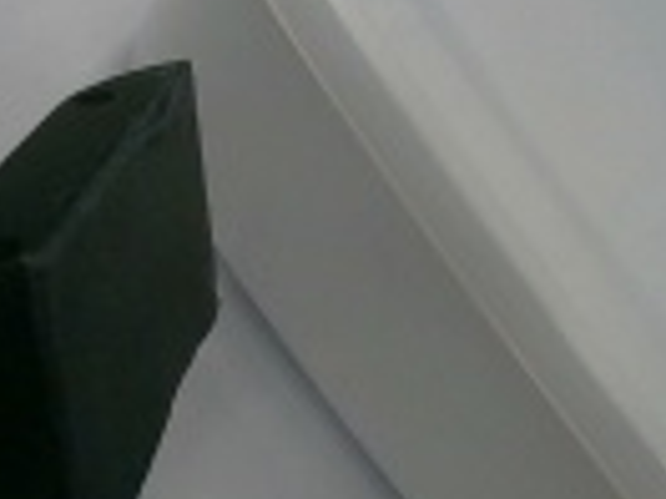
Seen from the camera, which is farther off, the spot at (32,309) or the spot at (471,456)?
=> The spot at (471,456).
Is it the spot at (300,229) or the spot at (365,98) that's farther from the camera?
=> The spot at (300,229).
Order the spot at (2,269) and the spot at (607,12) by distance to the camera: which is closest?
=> The spot at (2,269).
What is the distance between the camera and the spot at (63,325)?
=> Roughly 7.8 centimetres.
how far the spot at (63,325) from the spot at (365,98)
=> Roughly 5.1 centimetres.
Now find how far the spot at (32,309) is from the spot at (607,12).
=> Roughly 8.7 centimetres.
